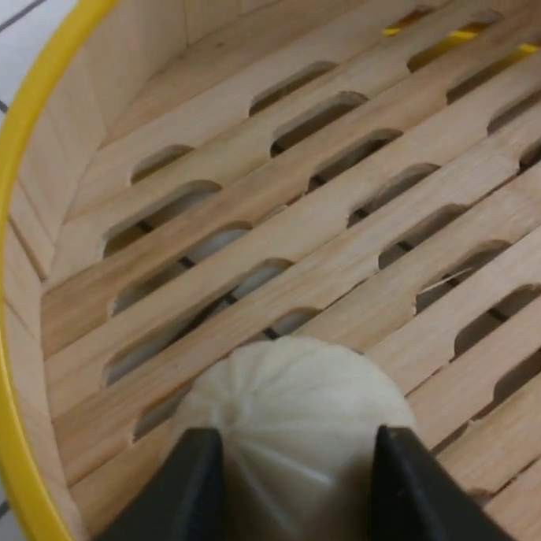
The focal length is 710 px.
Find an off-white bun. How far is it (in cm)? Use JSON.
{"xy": [298, 400], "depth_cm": 11.4}
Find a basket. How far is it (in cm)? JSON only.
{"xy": [439, 183], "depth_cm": 18.2}
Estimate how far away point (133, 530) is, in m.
0.084
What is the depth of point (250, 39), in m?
0.196
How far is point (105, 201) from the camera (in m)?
0.173
